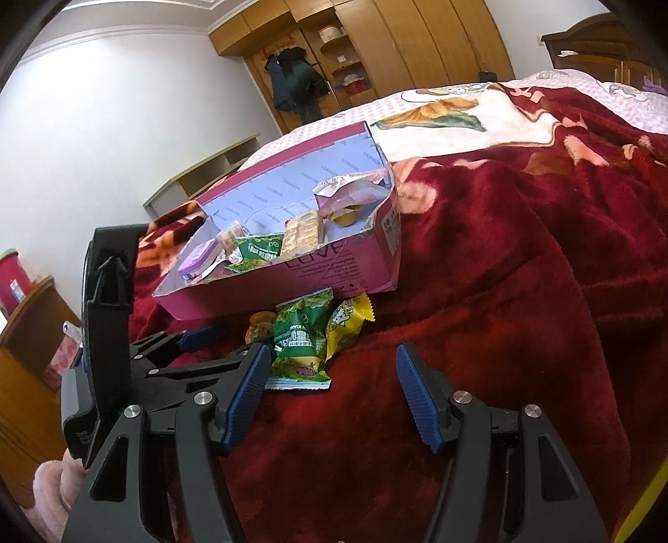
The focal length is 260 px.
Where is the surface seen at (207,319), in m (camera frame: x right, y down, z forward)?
(-0.140, 0.042, 0.255)

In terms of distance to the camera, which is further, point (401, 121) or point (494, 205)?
point (401, 121)

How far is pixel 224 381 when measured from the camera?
0.085 m

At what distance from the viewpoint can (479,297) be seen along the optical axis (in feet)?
0.406

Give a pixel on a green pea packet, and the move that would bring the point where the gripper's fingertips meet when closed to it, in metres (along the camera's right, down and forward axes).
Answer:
[297, 339], offset (-0.025, 0.000, 0.031)

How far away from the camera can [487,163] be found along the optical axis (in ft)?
0.600

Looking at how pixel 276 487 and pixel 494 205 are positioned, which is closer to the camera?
pixel 276 487

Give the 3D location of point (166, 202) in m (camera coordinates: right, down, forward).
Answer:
(-1.073, -0.502, 1.327)

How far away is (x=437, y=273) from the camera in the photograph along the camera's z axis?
16.5 cm

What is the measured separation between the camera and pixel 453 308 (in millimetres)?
135

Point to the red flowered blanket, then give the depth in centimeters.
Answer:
(500, 293), 11.2 centimeters

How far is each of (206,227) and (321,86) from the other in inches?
125.83

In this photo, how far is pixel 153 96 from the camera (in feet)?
4.246

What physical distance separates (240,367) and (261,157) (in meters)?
1.075

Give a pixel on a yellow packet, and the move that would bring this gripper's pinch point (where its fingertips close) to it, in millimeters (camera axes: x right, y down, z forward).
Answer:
(345, 320), offset (6, -11, 32)

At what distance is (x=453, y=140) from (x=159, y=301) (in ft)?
1.735

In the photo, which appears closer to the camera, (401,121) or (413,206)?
(413,206)

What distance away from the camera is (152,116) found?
1.323 metres

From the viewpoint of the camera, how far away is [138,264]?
416 mm

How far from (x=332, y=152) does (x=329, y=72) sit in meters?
3.271

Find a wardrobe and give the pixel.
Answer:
(417, 46)

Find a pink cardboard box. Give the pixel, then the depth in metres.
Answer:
[335,271], 0.171 metres

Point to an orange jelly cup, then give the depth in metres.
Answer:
(259, 326), 0.197 metres
